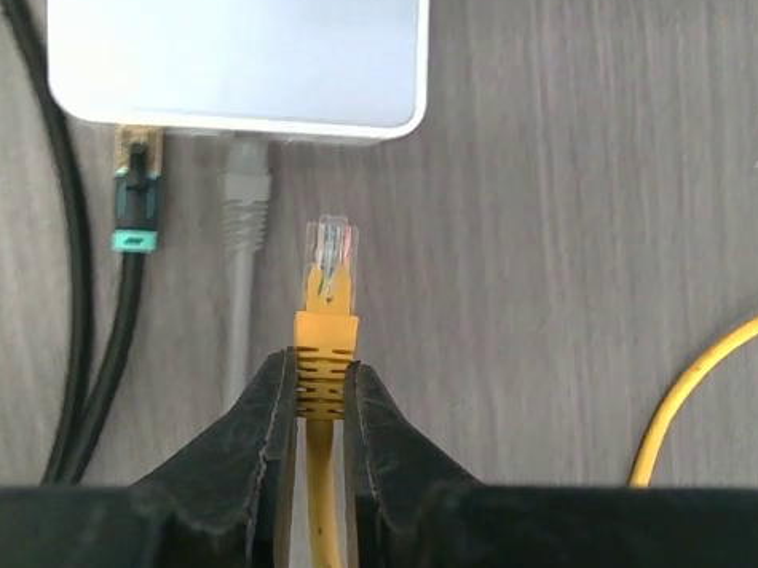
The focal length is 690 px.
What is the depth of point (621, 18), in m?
0.246
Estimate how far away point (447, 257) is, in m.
0.235
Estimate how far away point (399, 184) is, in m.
0.228
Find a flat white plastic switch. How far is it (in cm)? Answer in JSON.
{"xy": [238, 8], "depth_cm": 18.6}
